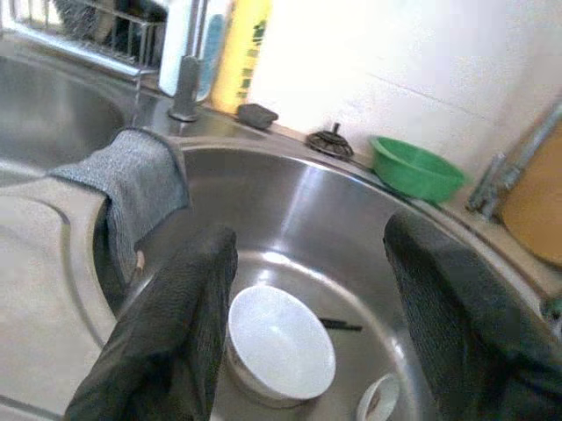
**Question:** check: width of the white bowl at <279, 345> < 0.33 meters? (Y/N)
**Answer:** Y

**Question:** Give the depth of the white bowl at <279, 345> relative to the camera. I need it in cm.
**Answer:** about 39.9 centimeters

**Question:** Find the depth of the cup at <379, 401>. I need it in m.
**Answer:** about 0.379 meters

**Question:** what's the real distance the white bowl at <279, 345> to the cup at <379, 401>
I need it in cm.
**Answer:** about 12.1 centimeters

